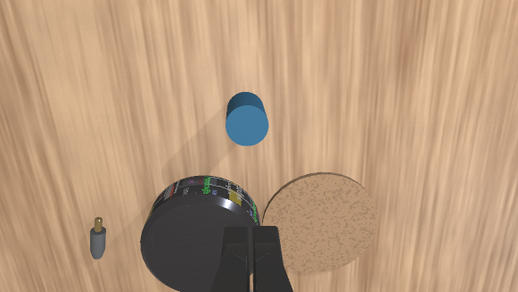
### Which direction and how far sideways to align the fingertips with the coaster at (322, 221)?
5.7 cm right.

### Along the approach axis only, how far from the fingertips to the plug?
12.8 cm.

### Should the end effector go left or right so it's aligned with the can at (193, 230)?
Left.

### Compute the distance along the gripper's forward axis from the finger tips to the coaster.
14.1 cm.

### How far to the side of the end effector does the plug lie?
11.4 cm left.

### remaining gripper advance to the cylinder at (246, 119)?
10.4 cm.

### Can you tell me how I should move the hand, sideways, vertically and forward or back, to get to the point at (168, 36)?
5.2 cm left, 5.6 cm up and 13.6 cm forward.

